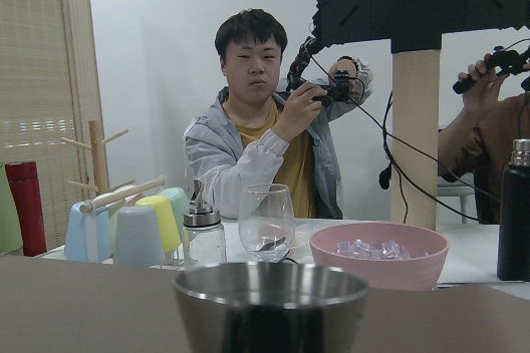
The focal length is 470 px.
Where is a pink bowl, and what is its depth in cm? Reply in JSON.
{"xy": [417, 273], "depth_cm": 60.9}
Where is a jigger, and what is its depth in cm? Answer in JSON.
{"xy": [271, 326], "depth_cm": 17.0}
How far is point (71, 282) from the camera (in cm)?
57.1
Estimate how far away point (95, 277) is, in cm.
58.6
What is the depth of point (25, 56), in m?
1.660
